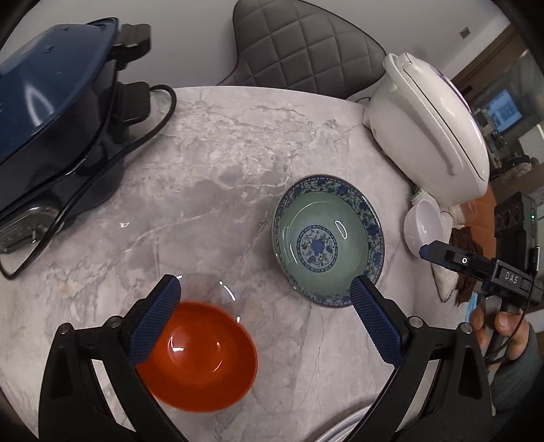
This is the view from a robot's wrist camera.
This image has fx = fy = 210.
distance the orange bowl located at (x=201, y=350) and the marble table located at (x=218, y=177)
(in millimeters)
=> 200
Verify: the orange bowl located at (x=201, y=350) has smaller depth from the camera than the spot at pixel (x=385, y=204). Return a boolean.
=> true
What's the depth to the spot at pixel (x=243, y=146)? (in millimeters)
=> 273
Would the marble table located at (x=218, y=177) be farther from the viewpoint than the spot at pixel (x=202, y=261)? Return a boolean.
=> true
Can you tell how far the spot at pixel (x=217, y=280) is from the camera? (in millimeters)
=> 216
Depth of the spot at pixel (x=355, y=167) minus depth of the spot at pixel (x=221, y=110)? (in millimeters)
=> 52
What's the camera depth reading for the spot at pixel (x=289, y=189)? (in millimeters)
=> 215
